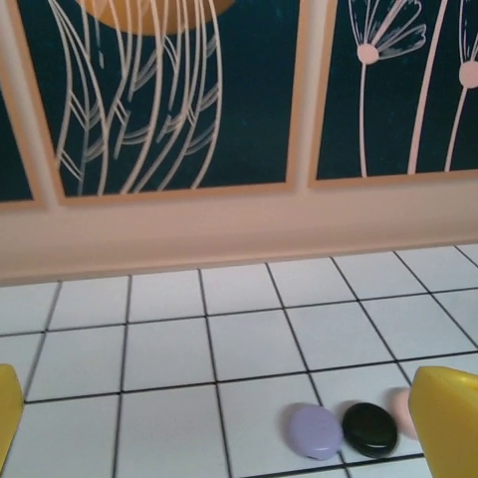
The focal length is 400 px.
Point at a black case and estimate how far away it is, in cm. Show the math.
Location: (371, 429)
Endpoints: (355, 449), (385, 410)
Span in pixels = sqrt((385 - 355)^2 + (449 - 410)^2) = 49 px
Actual span: about 4.5 cm
Distance = focal length * actual span / span in pixels = 400 * 4.5 / 49 = 36.7 cm
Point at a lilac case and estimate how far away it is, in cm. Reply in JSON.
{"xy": [314, 431], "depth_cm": 34.6}
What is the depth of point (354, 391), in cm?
40.0
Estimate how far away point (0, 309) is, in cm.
52.0
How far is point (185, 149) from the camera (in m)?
0.519
